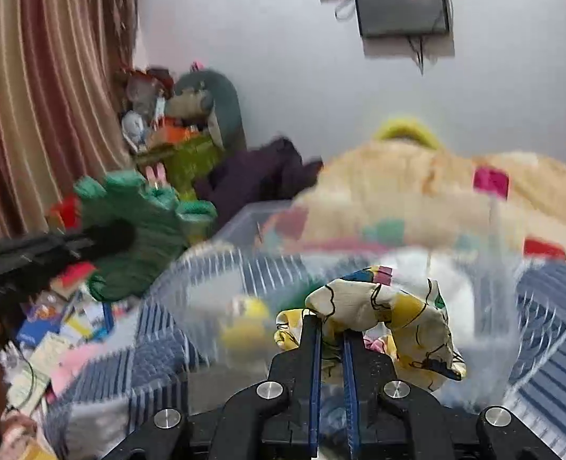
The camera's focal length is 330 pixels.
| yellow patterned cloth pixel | [378, 309] |
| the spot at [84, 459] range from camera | 7.8 inches |
